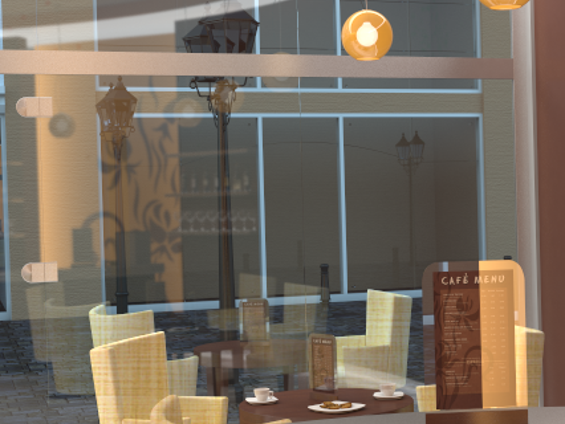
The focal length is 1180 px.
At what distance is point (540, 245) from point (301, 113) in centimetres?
190

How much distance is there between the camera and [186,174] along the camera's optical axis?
7472mm

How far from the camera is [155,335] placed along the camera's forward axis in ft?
20.5

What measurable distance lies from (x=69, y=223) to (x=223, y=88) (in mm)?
1284

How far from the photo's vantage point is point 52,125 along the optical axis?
7259mm

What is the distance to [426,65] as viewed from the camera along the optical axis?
7895mm

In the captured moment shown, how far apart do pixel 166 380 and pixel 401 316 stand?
2154mm

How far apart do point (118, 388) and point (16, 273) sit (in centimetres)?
184

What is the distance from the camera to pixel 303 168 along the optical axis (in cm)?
767

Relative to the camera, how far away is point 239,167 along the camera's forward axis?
7564 mm

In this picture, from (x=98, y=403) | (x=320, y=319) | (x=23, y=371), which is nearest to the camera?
(x=98, y=403)

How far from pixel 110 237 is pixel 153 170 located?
495 millimetres

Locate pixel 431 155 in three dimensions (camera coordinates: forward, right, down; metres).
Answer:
(7.91, 1.01, -0.38)

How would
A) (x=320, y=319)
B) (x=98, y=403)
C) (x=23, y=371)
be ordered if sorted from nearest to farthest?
(x=98, y=403) → (x=23, y=371) → (x=320, y=319)

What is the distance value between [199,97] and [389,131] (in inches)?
50.9

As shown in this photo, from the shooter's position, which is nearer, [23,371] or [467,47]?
[23,371]

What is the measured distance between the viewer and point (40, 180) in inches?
285

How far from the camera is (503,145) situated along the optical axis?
26.4ft

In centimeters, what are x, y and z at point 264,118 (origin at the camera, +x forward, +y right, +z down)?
(761, -11, -60)

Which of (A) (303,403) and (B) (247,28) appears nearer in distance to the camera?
(A) (303,403)

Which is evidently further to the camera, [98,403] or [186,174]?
[186,174]

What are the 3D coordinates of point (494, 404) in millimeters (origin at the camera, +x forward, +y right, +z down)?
(2896, 527, 481)

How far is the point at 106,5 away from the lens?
7345mm
